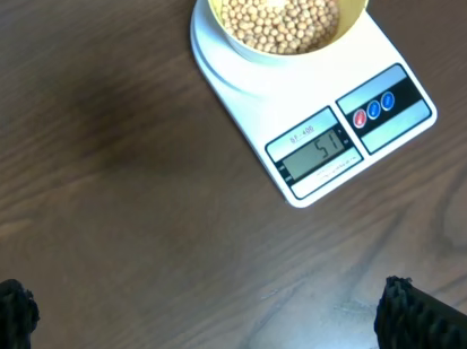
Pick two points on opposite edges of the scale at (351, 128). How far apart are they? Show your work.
Real span ≈ 15.2 cm
Opposite edges: (229, 115), (372, 21)
Span in the image = √((372 - 229)² + (115 - 21)²) = 171 px
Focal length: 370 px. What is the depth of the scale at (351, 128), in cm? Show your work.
Depth = focal length × real span / span in the image = 370 × 15.2 / 171 = 32.9 cm
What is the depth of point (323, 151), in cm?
31.2
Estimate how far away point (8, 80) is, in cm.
35.5
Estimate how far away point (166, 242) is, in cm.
32.1
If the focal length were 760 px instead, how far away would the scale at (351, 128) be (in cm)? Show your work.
Depth = focal length × real span / span in the image = 760 × 15.2 / 171 = 67.6 cm
